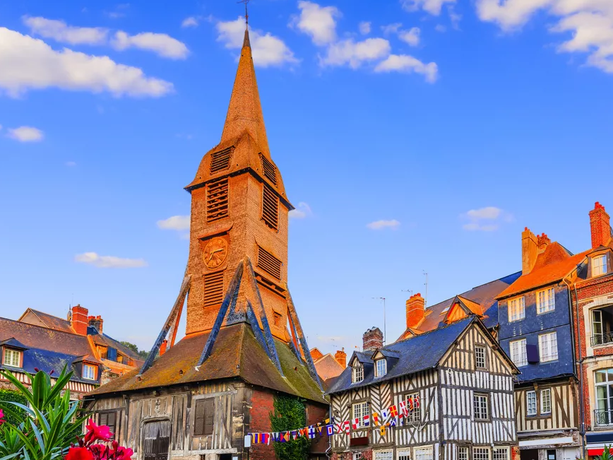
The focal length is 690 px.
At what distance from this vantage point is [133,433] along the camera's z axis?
2511 cm

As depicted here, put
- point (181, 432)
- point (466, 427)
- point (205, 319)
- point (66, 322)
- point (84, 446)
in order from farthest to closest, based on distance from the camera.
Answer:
point (66, 322), point (205, 319), point (181, 432), point (466, 427), point (84, 446)

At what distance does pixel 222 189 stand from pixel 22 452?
88.6ft

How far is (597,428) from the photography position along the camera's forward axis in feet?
70.5

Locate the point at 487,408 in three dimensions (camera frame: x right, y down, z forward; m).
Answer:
(5.53, 5.44, 20.71)

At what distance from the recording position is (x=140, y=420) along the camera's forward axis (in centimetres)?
2498

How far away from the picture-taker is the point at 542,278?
24716 mm

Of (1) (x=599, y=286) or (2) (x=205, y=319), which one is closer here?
(1) (x=599, y=286)

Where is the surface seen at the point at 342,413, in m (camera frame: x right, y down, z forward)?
(1.25, 6.30, 23.55)

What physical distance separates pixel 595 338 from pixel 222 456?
42.6 feet

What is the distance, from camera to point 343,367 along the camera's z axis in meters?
40.9

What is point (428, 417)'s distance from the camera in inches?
779

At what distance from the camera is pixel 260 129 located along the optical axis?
110 ft

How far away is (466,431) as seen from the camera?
1986 centimetres

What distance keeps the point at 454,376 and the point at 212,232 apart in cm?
1344

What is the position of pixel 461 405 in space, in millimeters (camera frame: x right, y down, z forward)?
(4568, 5165, 20015)

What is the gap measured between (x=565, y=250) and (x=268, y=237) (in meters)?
12.5

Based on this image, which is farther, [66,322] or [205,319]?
[66,322]

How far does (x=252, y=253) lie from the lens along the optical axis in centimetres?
2884

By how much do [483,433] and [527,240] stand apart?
9.73m

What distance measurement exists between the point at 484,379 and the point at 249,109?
18.0 meters

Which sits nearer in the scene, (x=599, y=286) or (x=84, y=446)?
(x=84, y=446)

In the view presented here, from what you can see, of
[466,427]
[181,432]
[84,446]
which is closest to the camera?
[84,446]
